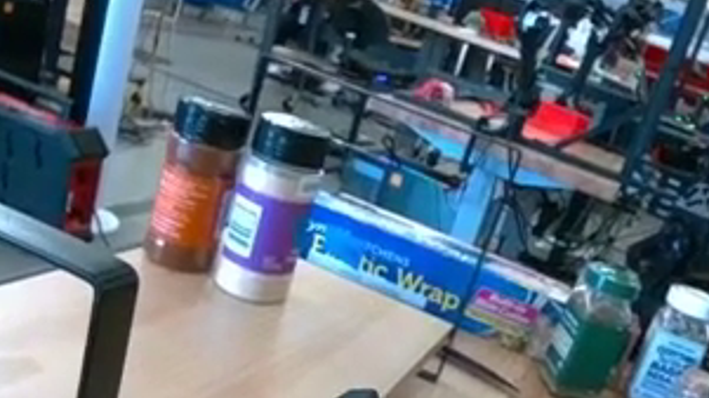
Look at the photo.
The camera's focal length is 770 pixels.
Prompt: Which side edge, left or right, would the brown jar at [196, 182] leave the frame through if it took the shortest horizontal path out?
Response: Left.

Prompt: Which side of the frame should the arm head for if it wants to touch the brown jar at [196, 182]: right or left?
Response: Left.

